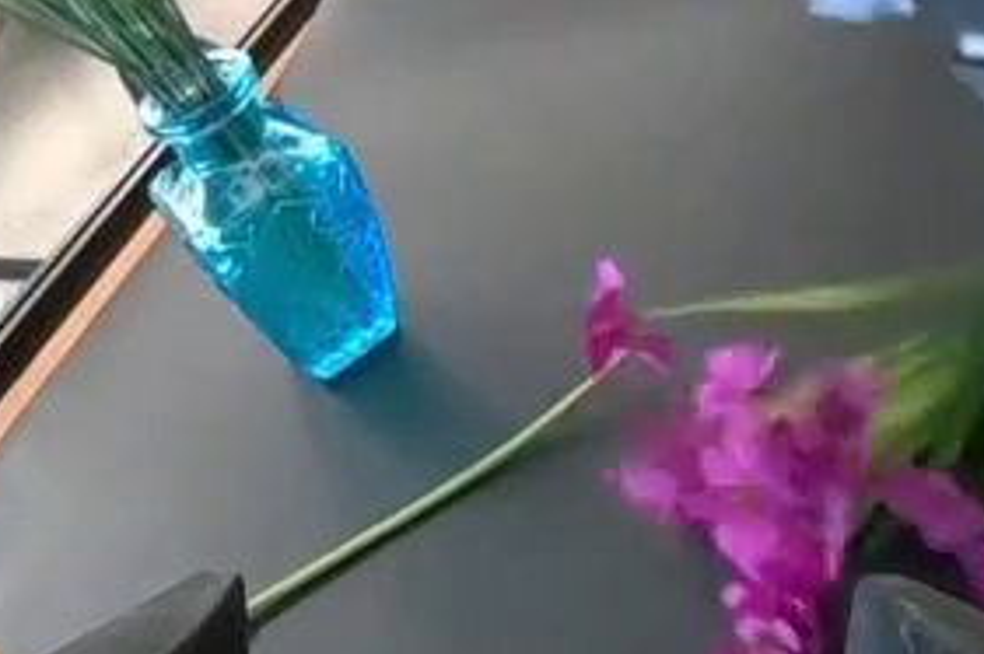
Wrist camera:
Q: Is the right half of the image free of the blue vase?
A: yes
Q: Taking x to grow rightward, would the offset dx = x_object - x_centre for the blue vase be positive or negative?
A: negative
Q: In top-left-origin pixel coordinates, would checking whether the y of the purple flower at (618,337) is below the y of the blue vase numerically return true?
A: no
